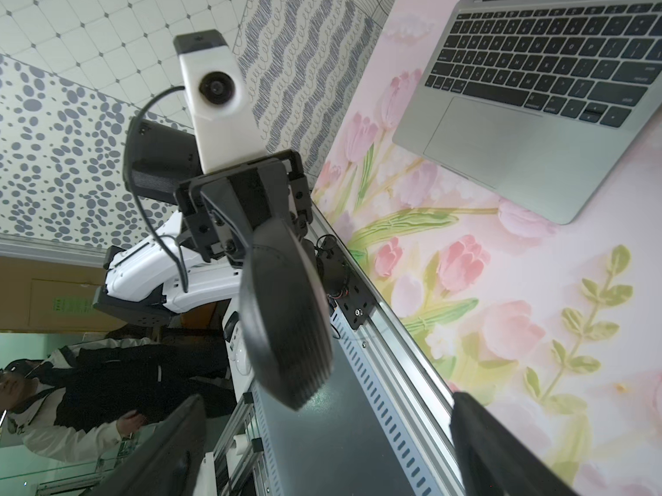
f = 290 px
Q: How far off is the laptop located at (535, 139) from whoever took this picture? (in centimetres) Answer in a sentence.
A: The laptop located at (535, 139) is at a depth of 33 centimetres.
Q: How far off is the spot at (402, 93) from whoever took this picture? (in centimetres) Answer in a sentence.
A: The spot at (402, 93) is at a depth of 53 centimetres.
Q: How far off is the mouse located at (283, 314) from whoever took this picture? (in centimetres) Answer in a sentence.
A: The mouse located at (283, 314) is at a depth of 10 centimetres.
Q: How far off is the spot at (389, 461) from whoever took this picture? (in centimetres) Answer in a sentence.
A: The spot at (389, 461) is at a depth of 43 centimetres.
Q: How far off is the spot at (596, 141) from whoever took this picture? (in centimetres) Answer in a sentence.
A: The spot at (596, 141) is at a depth of 29 centimetres.
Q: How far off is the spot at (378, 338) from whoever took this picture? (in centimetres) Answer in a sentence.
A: The spot at (378, 338) is at a depth of 49 centimetres.
